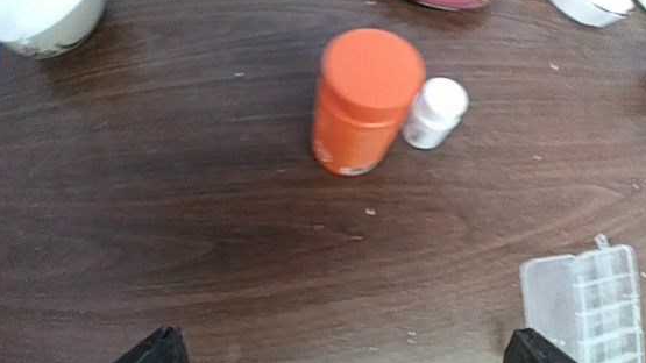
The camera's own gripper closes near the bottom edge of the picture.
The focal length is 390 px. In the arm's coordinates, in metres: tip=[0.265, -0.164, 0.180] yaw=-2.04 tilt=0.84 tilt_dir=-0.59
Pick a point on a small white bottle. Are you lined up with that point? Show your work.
Small white bottle: at (440, 106)
Going straight down, the gripper lands at: (314, 330)
Error right in the image ≈ 0.077 m
Error up in the image ≈ 0.144 m
Image right, in the arm's axes = (cos(yaw), sin(yaw)) = (cos(-2.04), sin(-2.04)) = (-0.452, -0.892)
Image up, in the arm's axes = (-sin(yaw), cos(yaw)) = (0.892, -0.452)
Move = error right × image right + error up × image up = 0.077 × (-0.452, -0.892) + 0.144 × (0.892, -0.452) = (0.094, -0.134) m
Goal = tip + move = (0.265, -0.164) + (0.094, -0.134) = (0.359, -0.298) m
Distance to move = √(0.094² + (-0.134)²) = 0.164 m
Lined up (within 0.02 m)? 0.164 ≥ 0.02, so no
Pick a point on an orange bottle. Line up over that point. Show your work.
Orange bottle: at (373, 75)
Going straight down, the gripper lands at: (314, 330)
Error right in the image ≈ 0.021 m
Error up in the image ≈ 0.128 m
Image right, in the arm's axes = (cos(yaw), sin(yaw)) = (cos(-2.04), sin(-2.04)) = (-0.452, -0.892)
Image up, in the arm's axes = (-sin(yaw), cos(yaw)) = (0.892, -0.452)
Move = error right × image right + error up × image up = 0.021 × (-0.452, -0.892) + 0.128 × (0.892, -0.452) = (0.105, -0.077) m
Goal = tip + move = (0.265, -0.164) + (0.105, -0.077) = (0.370, -0.241) m
Distance to move = √(0.105² + (-0.077)²) = 0.130 m
Lined up before the move (within 0.02 m)? 0.130 ≥ 0.02, so no
